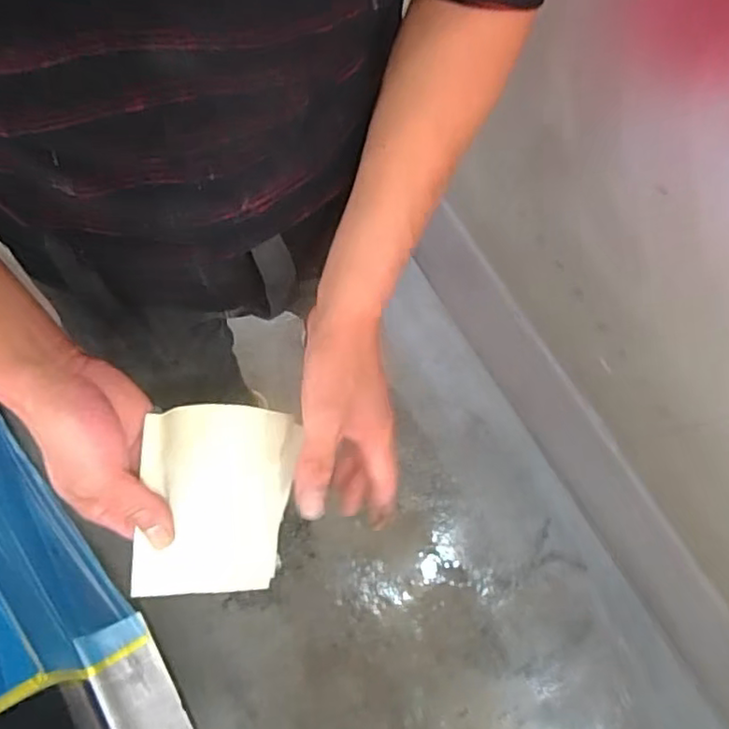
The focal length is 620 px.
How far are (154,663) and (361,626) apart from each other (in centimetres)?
44.6

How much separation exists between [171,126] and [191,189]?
0.06 metres

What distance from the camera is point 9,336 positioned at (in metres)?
0.39

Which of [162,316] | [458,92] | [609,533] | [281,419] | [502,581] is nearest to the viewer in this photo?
[458,92]

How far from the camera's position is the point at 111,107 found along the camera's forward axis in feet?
1.00

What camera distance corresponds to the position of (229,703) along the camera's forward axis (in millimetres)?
1335

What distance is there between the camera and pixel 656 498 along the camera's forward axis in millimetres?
1029

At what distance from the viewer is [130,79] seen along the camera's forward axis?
296 mm

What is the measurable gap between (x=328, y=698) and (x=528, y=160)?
1183mm

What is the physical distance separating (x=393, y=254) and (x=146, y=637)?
1141 millimetres

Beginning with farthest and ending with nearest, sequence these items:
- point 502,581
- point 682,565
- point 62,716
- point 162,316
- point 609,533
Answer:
point 502,581
point 609,533
point 682,565
point 62,716
point 162,316

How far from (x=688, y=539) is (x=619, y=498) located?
146mm

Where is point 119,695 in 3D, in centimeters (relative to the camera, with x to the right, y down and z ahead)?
(-44.9, 60.6, 113.7)

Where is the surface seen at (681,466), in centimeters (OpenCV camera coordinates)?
(47.3, 15.3, 92.7)

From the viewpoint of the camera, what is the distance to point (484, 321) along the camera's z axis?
130.6cm

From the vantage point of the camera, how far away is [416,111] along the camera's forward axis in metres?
0.41

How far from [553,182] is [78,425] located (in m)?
0.65

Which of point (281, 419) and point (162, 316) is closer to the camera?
point (281, 419)

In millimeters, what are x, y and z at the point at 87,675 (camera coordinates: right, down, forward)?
(-486, 545, 1089)

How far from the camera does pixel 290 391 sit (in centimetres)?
152.9

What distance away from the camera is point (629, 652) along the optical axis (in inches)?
54.04

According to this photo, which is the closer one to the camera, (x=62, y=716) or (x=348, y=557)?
(x=62, y=716)

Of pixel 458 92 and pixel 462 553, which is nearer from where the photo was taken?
pixel 458 92
